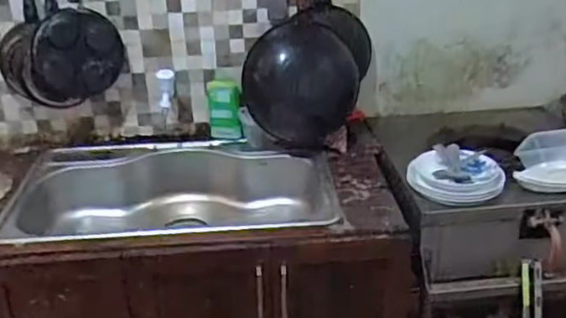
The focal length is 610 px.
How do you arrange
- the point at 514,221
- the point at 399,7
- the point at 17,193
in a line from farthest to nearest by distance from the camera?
the point at 399,7 → the point at 17,193 → the point at 514,221

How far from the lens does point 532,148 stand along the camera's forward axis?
146.7 cm

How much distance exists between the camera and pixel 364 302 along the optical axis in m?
1.395

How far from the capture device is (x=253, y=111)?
1749mm

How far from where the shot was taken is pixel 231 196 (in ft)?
6.057

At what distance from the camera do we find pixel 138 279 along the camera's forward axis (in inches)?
58.08

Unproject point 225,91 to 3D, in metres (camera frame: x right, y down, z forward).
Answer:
(-0.170, -0.200, 1.785)

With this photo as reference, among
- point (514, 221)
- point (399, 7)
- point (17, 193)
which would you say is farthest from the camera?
point (399, 7)

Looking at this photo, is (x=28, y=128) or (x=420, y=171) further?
(x=28, y=128)

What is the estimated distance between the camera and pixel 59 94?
1644mm

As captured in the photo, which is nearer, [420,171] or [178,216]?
[420,171]

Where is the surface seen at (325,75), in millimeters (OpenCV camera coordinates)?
(115, -224, 1636)

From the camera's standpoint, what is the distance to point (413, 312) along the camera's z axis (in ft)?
4.801

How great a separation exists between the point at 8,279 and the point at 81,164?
445 mm

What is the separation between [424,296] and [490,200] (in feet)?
0.905

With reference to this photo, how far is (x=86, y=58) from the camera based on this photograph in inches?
65.05

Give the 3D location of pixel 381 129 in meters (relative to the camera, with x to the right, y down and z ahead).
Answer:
(0.295, -0.088, 1.825)

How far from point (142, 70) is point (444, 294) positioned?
1054mm

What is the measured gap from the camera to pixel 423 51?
1.795m

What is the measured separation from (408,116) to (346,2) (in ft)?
1.308

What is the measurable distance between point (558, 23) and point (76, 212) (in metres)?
1.524

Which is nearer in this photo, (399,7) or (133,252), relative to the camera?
(133,252)

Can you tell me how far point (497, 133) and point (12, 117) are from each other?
141.1 cm
